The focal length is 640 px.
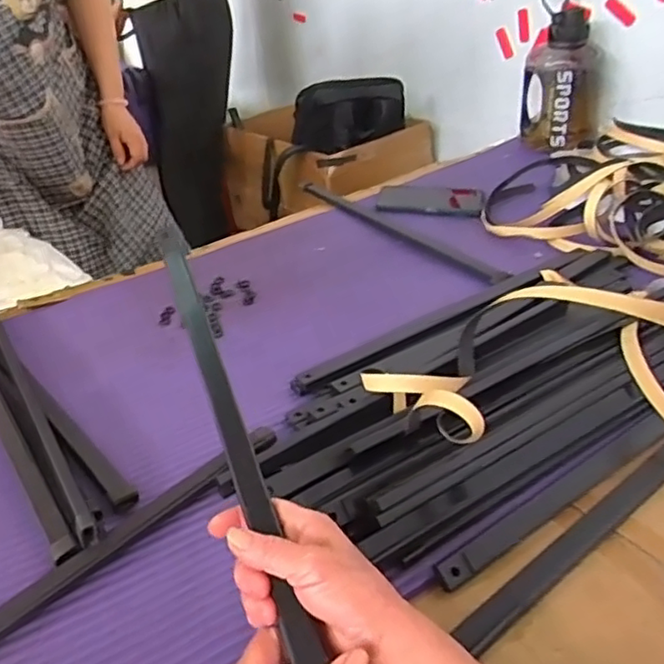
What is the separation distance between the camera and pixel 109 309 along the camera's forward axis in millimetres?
789

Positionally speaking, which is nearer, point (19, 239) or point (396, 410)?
point (396, 410)

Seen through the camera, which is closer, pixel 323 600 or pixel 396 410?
pixel 323 600

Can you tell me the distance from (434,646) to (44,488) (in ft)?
1.121

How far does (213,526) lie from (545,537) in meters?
0.269

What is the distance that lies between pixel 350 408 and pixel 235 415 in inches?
7.13

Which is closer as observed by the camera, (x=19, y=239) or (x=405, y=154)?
(x=19, y=239)

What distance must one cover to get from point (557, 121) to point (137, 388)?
909mm

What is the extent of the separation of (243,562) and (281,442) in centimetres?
23.5

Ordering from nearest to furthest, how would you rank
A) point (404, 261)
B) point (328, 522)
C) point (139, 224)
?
point (328, 522)
point (404, 261)
point (139, 224)

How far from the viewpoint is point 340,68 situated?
1.913 metres

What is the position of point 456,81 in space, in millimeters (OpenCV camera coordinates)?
(290, -598, 1533)

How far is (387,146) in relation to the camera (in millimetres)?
1502

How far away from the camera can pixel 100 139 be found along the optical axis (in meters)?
1.163

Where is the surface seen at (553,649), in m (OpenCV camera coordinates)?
(0.143, 0.208, 0.451)

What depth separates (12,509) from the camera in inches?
22.18

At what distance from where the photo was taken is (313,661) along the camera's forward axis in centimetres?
37.5

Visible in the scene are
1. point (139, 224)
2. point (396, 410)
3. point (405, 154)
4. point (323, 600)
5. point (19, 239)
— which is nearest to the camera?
point (323, 600)

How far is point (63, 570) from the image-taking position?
0.473 meters

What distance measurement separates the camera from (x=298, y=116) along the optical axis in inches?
56.57

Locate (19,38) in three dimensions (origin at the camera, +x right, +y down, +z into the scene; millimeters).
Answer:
(-488, -458, 936)

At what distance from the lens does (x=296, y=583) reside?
38.2cm

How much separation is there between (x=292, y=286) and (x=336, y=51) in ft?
4.204
